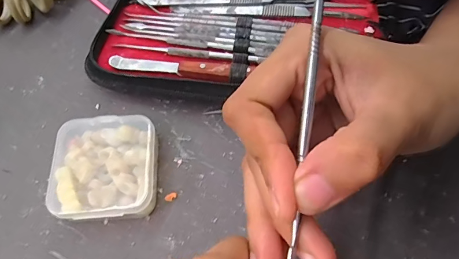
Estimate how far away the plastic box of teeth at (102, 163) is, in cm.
21.5
